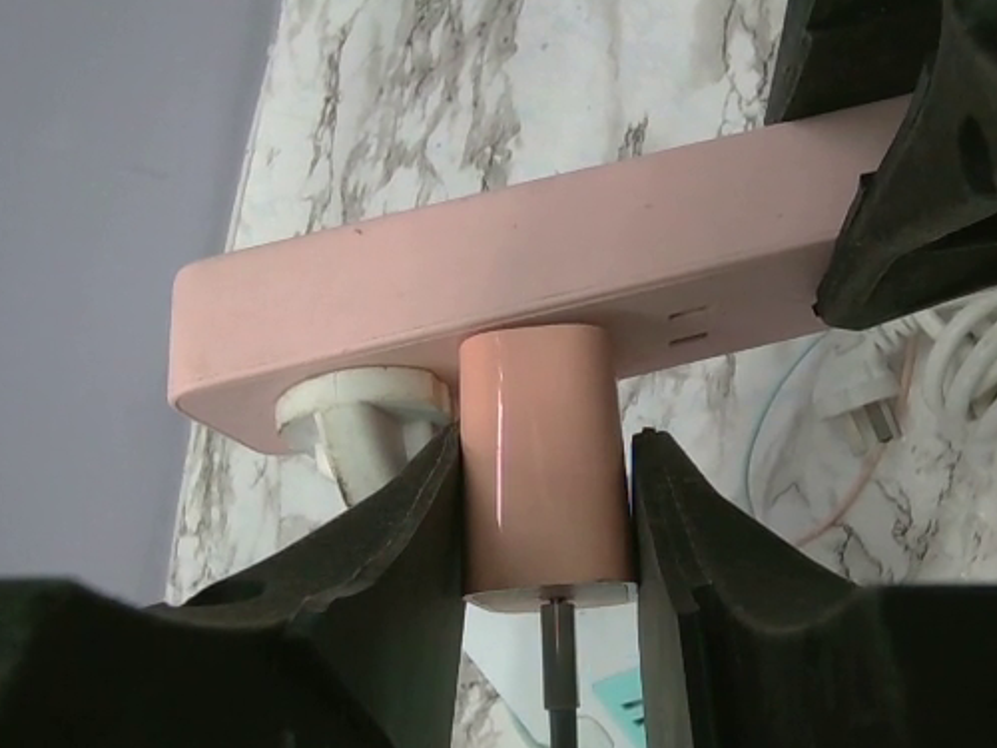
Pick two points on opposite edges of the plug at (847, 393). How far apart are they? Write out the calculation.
Real size: about 3.2 cm
Endpoints: (813, 395), (897, 392)
Size in the image = sqrt((897 - 813)^2 + (395 - 392)^2) = 84 px
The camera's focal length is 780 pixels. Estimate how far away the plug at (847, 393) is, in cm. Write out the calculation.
Distance = focal length * real size / size in the image = 780 * 3.2 / 84 = 29.7 cm
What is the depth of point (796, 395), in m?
0.347
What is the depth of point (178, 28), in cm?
53.0
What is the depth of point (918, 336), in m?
0.306
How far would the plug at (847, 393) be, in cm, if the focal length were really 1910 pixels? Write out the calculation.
Distance = focal length * real size / size in the image = 1910 * 3.2 / 84 = 72.8 cm
